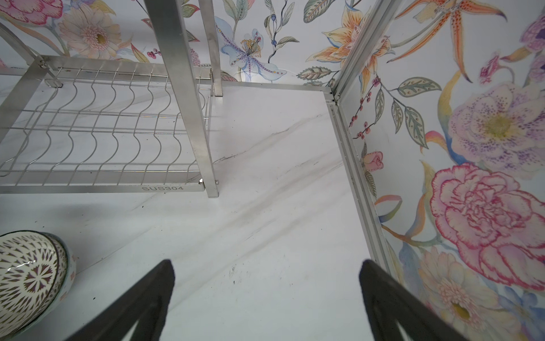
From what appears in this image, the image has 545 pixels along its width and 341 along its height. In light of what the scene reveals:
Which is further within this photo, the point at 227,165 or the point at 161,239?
the point at 227,165

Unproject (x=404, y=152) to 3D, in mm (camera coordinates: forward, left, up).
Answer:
(387, -285, 18)

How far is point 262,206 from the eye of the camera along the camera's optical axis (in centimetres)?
38.9

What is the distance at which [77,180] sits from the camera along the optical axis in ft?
1.075

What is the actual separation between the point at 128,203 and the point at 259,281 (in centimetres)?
27.7

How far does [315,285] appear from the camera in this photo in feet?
1.106

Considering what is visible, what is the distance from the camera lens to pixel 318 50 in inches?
20.53

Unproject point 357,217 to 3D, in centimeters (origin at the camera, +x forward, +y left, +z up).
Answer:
(40.5, -19.7, -11.1)

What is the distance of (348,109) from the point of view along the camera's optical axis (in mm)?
585

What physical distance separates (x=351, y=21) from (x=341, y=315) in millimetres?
582

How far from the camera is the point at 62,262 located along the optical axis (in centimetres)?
25.6

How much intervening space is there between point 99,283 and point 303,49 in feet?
2.077

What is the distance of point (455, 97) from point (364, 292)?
0.359m

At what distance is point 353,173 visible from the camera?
0.478m

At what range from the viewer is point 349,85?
569mm

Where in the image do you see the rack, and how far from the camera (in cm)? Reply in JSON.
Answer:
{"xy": [189, 118], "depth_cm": 19.8}

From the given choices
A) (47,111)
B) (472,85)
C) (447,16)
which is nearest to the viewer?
(472,85)

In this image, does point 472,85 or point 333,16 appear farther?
point 333,16
